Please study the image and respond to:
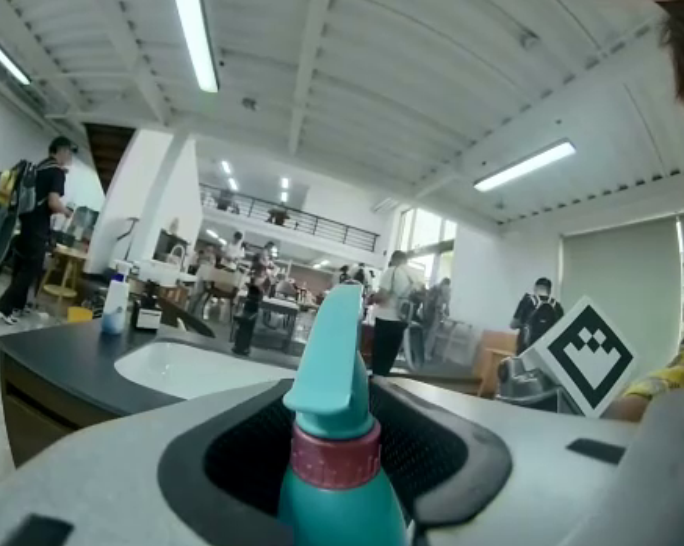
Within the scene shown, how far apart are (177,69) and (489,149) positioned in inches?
141.75

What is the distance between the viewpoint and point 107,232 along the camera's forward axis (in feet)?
8.190

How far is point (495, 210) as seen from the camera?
141.98 inches

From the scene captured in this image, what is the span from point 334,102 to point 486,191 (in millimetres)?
2502

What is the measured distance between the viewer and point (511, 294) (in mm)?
3599

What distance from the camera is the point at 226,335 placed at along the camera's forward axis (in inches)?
106.35

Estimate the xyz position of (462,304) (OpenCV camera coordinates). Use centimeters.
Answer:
(242.7, 64.1, 453.5)

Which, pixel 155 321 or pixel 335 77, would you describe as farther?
pixel 335 77

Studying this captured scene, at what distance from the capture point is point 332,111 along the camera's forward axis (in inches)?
91.07

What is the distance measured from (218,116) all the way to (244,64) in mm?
1131

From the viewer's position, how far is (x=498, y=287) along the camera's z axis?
385.7cm

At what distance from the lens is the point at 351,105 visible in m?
2.171

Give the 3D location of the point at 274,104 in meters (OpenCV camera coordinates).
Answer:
(-0.753, -1.955, 2.292)

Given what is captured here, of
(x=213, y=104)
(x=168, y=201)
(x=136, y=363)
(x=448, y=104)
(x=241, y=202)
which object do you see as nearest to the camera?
(x=136, y=363)

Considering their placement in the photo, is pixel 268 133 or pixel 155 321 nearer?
pixel 155 321

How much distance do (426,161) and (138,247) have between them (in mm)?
3890

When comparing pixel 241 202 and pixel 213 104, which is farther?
pixel 241 202

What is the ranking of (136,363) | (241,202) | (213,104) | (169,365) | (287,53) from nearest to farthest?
(136,363), (169,365), (287,53), (213,104), (241,202)

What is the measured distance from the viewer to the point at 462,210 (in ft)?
12.240

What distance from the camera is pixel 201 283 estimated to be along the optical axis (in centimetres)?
290.7

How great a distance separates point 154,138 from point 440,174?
14.780ft

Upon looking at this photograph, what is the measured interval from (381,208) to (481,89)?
3701mm

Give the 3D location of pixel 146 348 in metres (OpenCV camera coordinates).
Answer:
(-0.472, 0.191, 0.458)
